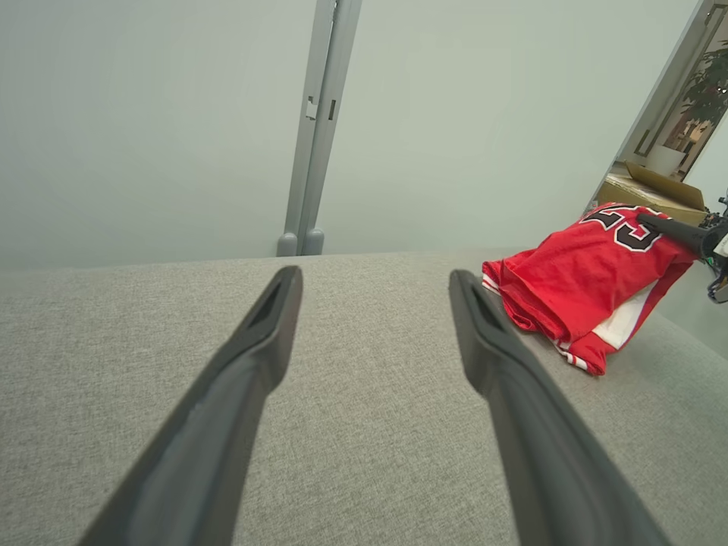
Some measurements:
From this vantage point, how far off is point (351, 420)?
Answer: 25.1 centimetres
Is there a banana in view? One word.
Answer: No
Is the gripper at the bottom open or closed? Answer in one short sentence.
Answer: The gripper is open.
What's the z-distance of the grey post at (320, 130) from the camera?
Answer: 63.6 centimetres
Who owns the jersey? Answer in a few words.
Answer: Can't tell from the photo.
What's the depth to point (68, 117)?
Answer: 44.3 centimetres
